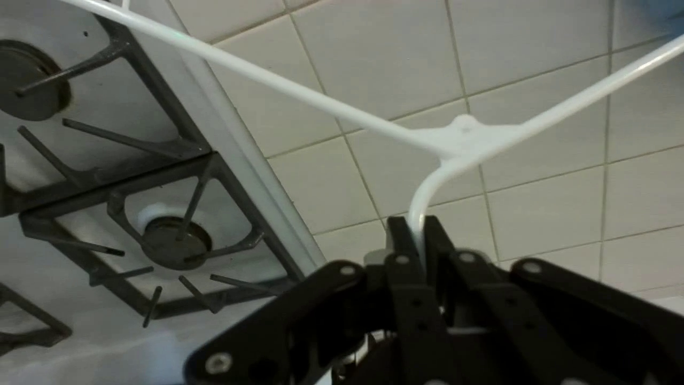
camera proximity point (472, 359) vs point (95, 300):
point (472, 359)
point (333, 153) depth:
38 cm
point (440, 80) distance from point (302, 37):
12 cm
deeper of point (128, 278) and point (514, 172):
point (128, 278)
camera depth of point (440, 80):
32 cm
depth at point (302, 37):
31 cm
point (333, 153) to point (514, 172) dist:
18 cm
